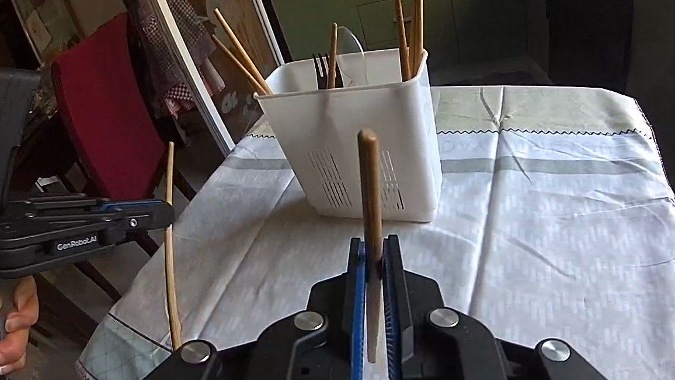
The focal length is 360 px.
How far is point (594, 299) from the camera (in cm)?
23.8
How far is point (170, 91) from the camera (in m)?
1.250
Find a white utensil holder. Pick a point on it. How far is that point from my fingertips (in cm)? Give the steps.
Where the fingertips would meet: at (370, 263), depth ≈ 12.9 cm
White utensil holder: at (317, 124), depth ≈ 29.4 cm
Forward = object depth − fingertip depth = 29.4 − 12.9 = 16.5 cm
Right of the fingertips ≈ -4.3 cm
Down from the fingertips ≈ -6.9 cm
Distance = √(forward² + right² + down²) = √(16.5² + (-4.3)² + (-6.9)²) = 18.4 cm
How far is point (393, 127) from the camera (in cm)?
27.3
